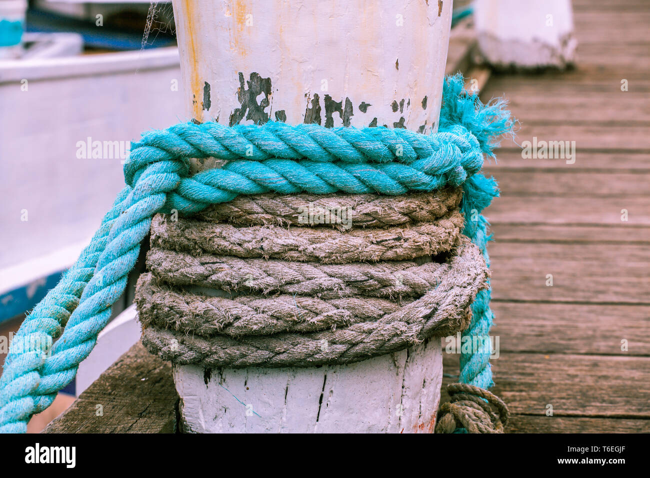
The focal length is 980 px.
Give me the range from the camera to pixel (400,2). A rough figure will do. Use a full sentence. Relative to the camera, pixel (400,2) sits at a depth of 849 mm.
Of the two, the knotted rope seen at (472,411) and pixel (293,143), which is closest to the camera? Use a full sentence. Comparing the knotted rope seen at (472,411) and pixel (293,143), the smaller distance from the camera belongs to pixel (293,143).
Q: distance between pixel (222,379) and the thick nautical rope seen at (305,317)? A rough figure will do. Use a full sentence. A string stretched from pixel (222,379) to the thick nautical rope seen at (305,317) would measure 106 mm.
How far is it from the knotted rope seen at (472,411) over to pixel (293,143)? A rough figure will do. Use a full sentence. Pixel (293,143) lies at a distance from the knotted rope seen at (472,411) of about 343 mm.
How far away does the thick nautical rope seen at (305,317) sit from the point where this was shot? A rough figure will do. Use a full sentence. By my estimate, the thick nautical rope seen at (305,317) is 877 mm from the camera.
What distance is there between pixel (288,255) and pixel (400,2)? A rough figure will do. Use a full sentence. Measured point to point, pixel (288,255) and pixel (400,2) are 243 mm apart.
